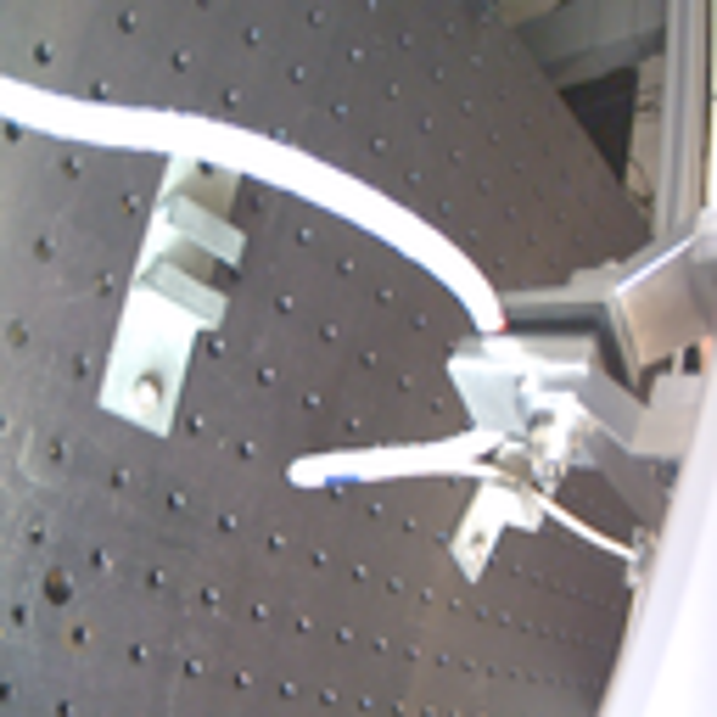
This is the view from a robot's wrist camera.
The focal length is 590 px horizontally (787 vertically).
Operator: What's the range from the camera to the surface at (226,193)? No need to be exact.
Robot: 23 centimeters
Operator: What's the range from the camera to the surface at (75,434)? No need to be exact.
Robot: 20 centimeters
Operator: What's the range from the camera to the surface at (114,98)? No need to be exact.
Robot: 20 centimeters
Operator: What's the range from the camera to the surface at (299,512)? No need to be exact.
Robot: 26 centimeters
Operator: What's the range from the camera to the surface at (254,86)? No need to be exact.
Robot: 24 centimeters
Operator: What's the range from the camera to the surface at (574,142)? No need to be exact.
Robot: 38 centimeters
